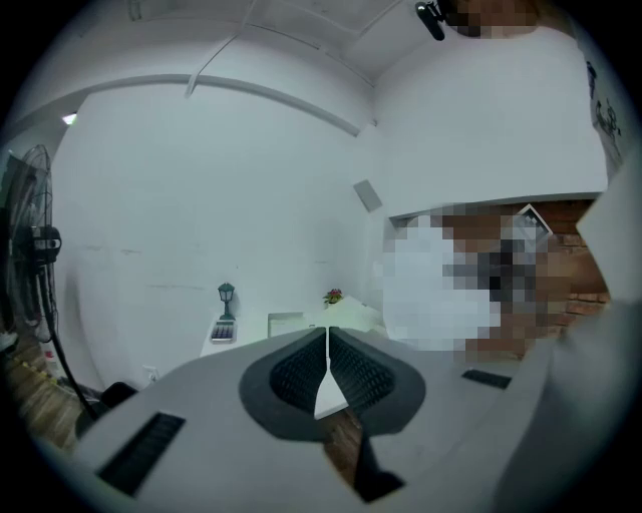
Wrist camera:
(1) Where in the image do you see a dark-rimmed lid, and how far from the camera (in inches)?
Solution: Dark-rimmed lid not found
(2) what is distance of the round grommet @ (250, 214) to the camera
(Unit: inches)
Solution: No round grommet in this image
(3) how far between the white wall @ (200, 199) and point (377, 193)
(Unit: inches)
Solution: 41.2 inches
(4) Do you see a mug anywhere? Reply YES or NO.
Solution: NO
